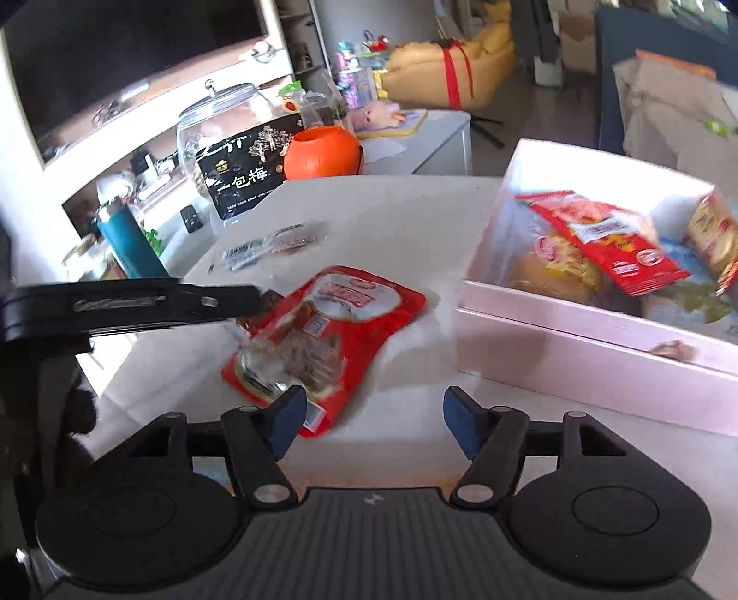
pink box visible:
Yes
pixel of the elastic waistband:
Not found
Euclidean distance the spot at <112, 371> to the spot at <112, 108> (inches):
64.7
